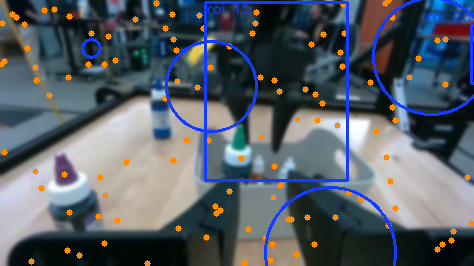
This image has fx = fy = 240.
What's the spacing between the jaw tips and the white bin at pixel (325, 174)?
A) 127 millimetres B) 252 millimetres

B

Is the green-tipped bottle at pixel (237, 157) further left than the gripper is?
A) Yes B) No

A

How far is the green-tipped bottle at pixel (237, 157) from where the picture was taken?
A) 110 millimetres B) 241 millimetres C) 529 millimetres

B

